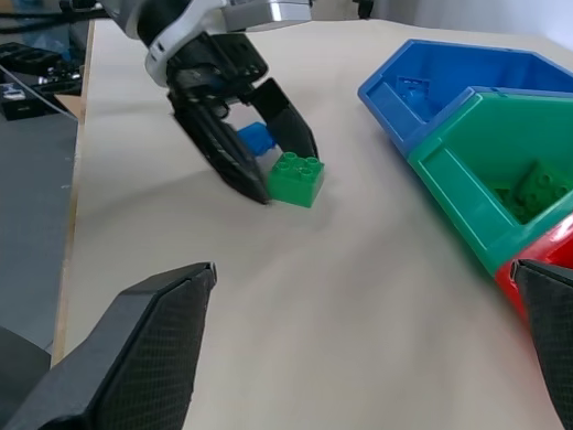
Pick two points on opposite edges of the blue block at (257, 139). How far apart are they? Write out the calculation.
Actual span ≈ 2.3 cm
Edge pixels: (248, 126), (266, 152)
Span in the image = √((266 - 248)² + (152 - 126)²) = 32 px
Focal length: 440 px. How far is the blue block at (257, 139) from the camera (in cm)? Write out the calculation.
Distance = focal length · actual span / span in the image = 440 · 2.3 / 32 = 31.6 cm
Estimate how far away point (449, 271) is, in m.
0.26
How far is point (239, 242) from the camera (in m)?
0.25
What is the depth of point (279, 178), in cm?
28.2
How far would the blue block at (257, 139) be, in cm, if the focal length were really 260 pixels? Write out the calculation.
Distance = focal length · actual span / span in the image = 260 · 2.3 / 32 = 18.7 cm
